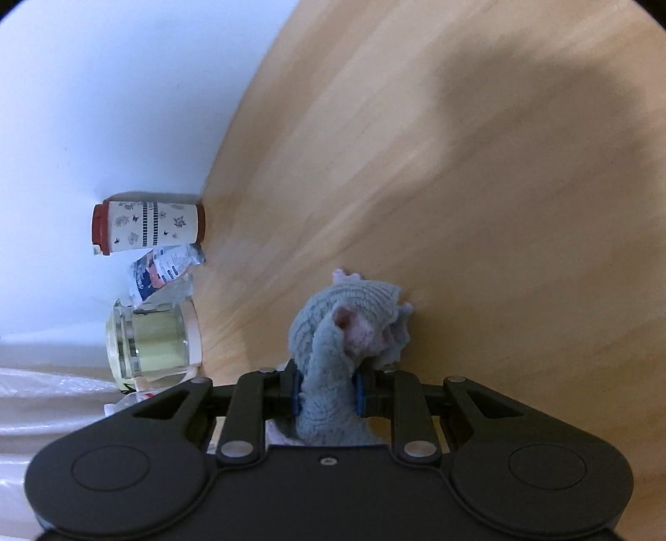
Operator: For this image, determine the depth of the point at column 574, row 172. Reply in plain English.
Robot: The point at column 574, row 172 has a depth from the camera of 7.9 centimetres.
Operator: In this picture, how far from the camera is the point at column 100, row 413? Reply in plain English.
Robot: The range from the camera to the point at column 100, row 413 is 76.4 centimetres.
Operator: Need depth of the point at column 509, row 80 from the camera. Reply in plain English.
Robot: The point at column 509, row 80 is at a depth of 9.0 centimetres.
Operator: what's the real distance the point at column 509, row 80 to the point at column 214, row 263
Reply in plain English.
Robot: The estimated distance from the point at column 214, row 263 to the point at column 509, row 80 is 42.5 centimetres.
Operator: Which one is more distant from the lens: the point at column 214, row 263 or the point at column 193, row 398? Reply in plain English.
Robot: When the point at column 214, row 263 and the point at column 193, row 398 are compared by camera distance, the farther is the point at column 214, row 263.
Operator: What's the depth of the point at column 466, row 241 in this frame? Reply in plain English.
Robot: From the lens, the point at column 466, row 241 is about 12.5 centimetres away.
